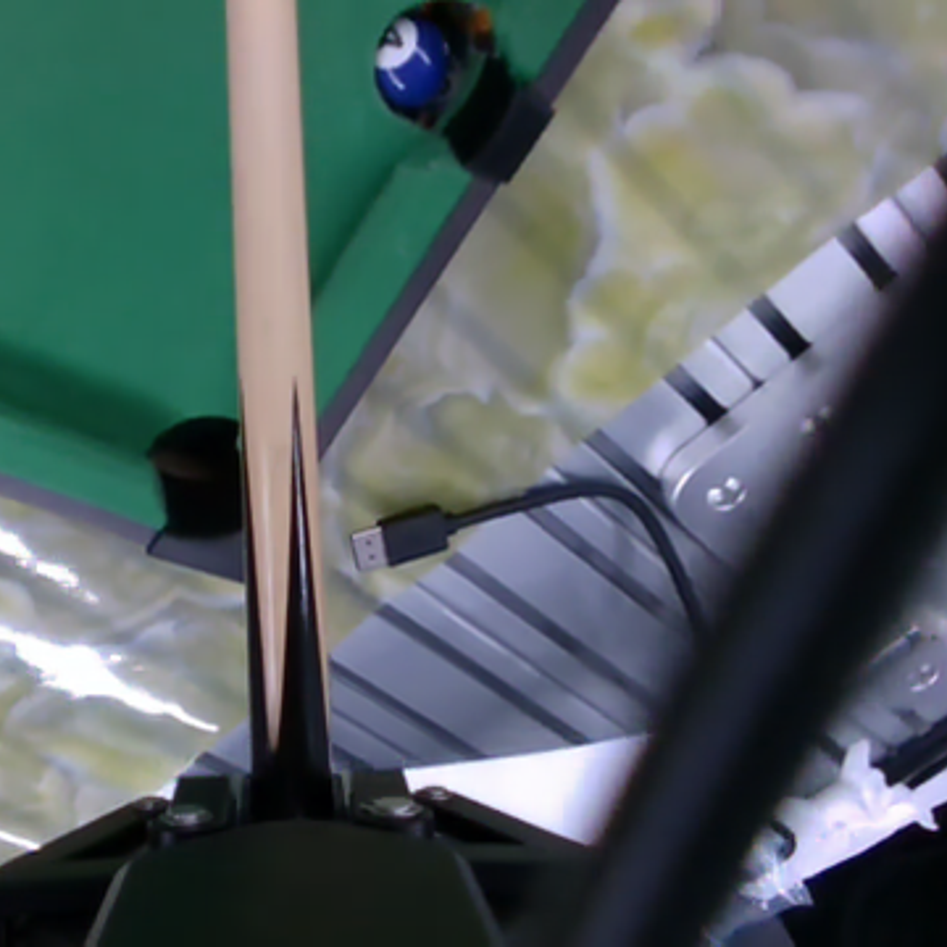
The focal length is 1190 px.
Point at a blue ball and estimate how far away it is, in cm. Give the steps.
Pixel: (414, 61)
Edge pixels: (377, 64), (451, 64)
Span in the image = 451 - 377 = 74 px
True span ≈ 2.2 cm
Depth = focal length · true span / span in the image = 1190 · 2.2 / 74 = 35.4 cm
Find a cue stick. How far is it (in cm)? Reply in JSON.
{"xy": [285, 548], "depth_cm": 16.4}
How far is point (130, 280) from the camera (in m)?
0.357
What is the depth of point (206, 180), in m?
0.342
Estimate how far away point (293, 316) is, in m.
0.167
